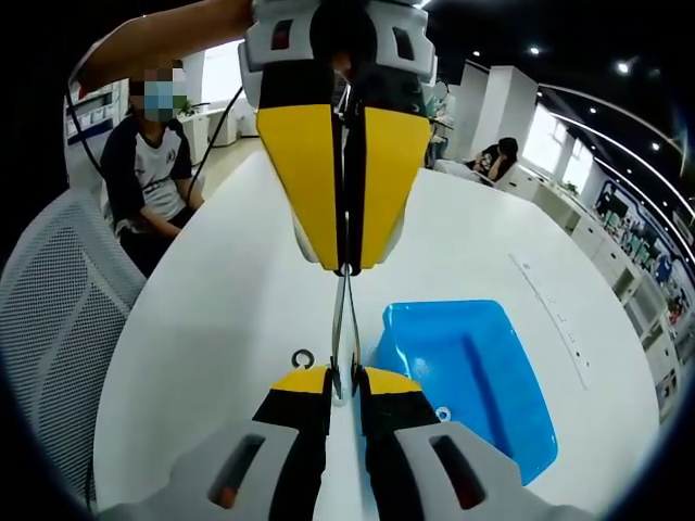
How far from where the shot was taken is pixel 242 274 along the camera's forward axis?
0.238 meters

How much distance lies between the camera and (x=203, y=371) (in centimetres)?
14.8

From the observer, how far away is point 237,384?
0.148 metres

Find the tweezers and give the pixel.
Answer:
(338, 319)

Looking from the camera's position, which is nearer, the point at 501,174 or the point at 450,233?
the point at 450,233

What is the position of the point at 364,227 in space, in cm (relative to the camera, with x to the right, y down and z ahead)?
(0.4, -1.0, 6.1)

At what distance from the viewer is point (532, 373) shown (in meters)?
0.127

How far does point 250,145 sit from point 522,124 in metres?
4.940

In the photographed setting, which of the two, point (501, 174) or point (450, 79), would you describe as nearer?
point (450, 79)

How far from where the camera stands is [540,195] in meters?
2.046

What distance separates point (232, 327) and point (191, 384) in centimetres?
6.9

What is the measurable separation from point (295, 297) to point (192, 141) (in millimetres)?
3393

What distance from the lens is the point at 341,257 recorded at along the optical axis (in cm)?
6.4

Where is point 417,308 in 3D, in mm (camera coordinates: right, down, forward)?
(52, 34, 170)

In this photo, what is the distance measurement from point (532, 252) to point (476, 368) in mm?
387

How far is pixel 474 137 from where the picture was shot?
11.102ft

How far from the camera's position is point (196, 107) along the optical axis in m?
2.624

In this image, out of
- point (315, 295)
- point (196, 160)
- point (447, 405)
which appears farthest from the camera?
point (196, 160)
